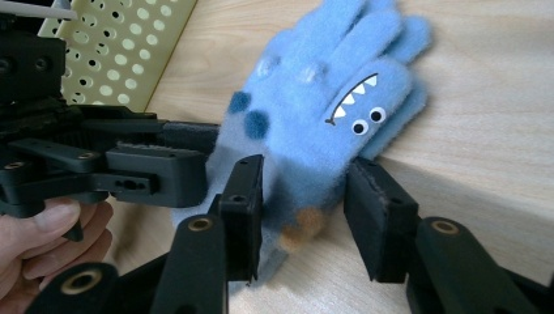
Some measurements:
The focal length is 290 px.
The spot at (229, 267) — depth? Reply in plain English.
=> The spot at (229, 267) appears at a camera distance of 0.074 m.
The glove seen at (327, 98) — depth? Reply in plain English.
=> The glove seen at (327, 98) appears at a camera distance of 0.108 m.
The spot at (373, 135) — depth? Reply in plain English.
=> The spot at (373, 135) appears at a camera distance of 0.103 m.
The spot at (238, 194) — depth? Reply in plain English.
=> The spot at (238, 194) appears at a camera distance of 0.074 m.
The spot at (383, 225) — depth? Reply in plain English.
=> The spot at (383, 225) appears at a camera distance of 0.067 m.
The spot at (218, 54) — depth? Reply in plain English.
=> The spot at (218, 54) appears at a camera distance of 0.218 m.
